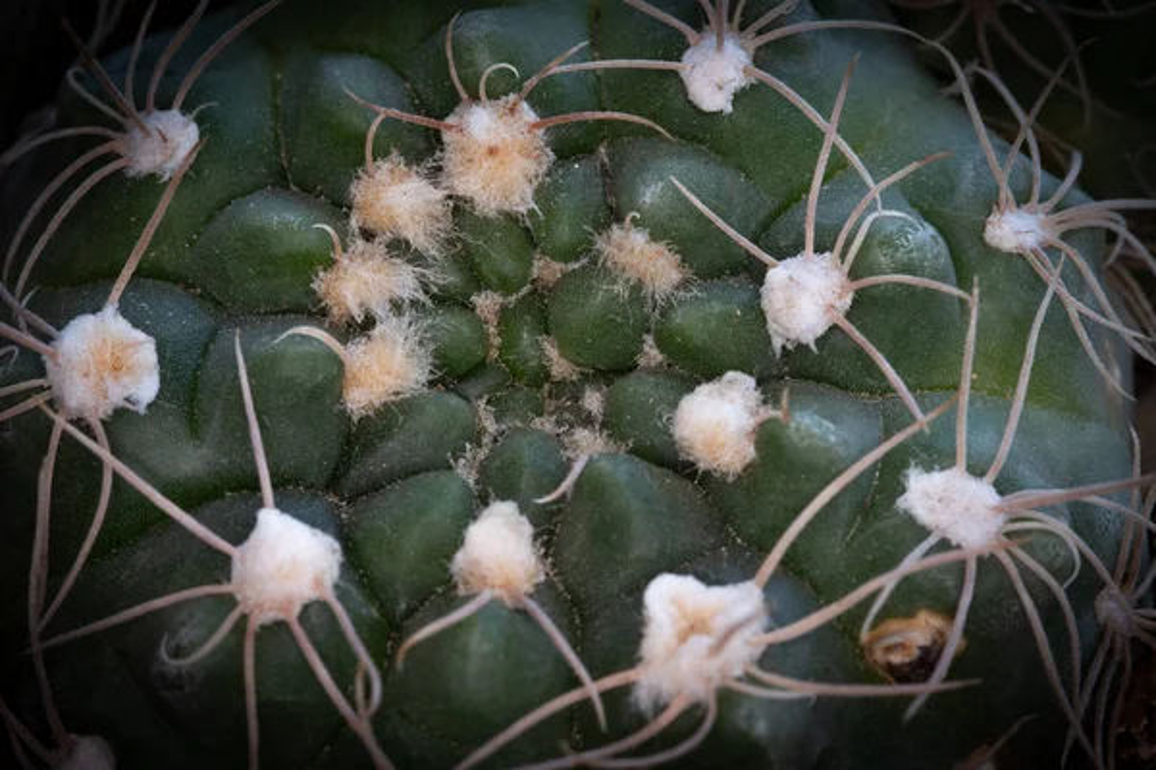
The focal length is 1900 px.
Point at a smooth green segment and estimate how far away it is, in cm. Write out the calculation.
Position in the image: (879, 305)
Opposite edges: (831, 181), (923, 389)
Span in pixels = √((923 − 831)² + (389 − 181)²) = 227 px
Actual span ≈ 1.4 cm
Depth = focal length × actual span ÷ span in pixels = 1900 × 1.4 ÷ 227 = 11.7 cm
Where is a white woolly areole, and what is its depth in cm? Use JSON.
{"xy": [696, 638], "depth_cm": 10.9}
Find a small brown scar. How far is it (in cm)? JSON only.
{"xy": [910, 645], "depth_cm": 11.4}
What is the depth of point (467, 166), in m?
0.121
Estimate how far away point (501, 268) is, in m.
0.123
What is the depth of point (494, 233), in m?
0.123
